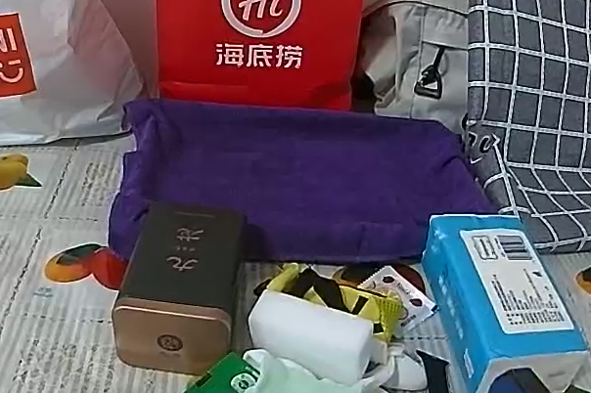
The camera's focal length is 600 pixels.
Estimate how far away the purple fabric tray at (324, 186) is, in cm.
59.7
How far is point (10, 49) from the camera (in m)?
0.554
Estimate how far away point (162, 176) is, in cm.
59.7
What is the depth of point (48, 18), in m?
0.541
